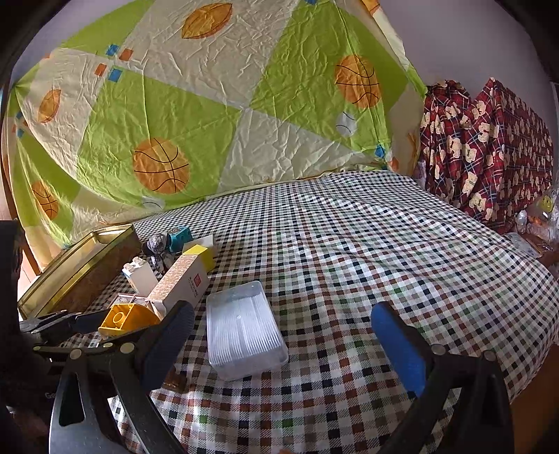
**Question:** is the spot at pixel (433, 327) behind the spot at pixel (273, 122) depth-wise
True or false?
**Answer:** False

**Question:** What is the depth value of the spot at pixel (177, 104)?
**Answer:** 15.4 inches

**Question:** What's the distance to the spot at pixel (259, 239) from the camera position?
**Answer:** 12.2 inches

**Question:** How much farther than the spot at pixel (226, 339) is the spot at pixel (195, 204) from the camera?
**Answer:** 16.0 inches

**Question:** Distance, the spot at pixel (273, 122) to the spot at pixel (195, 204)?
**Answer:** 11.5 inches

**Question:** Along the viewing direction, how far away is the spot at pixel (442, 336)?
**Answer:** 4.8 inches

**Question:** Report the point-to-point distance between the spot at pixel (177, 104) and the spot at pixel (259, 239).
**Answer:** 15.6 inches

